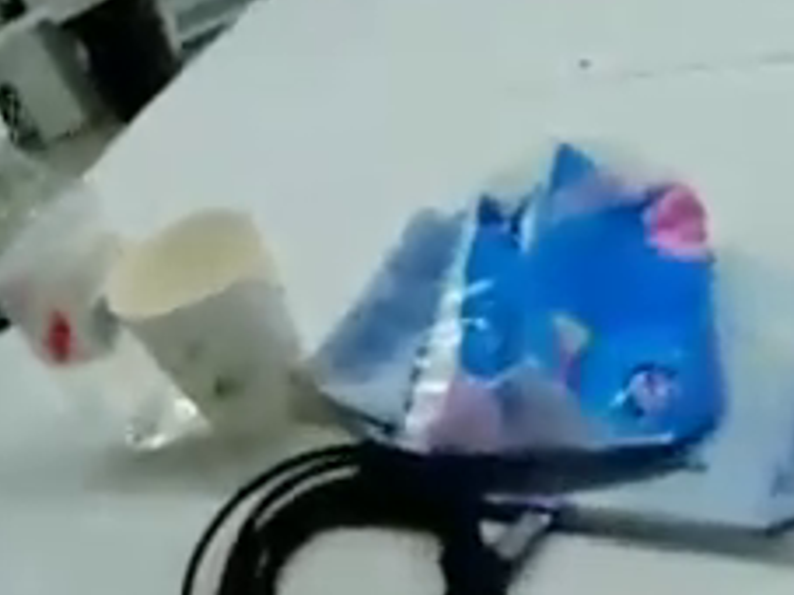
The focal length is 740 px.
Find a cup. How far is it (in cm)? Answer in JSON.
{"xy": [190, 292], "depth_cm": 27.6}
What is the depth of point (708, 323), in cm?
25.8
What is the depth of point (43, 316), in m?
0.269
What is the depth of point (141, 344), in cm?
27.1
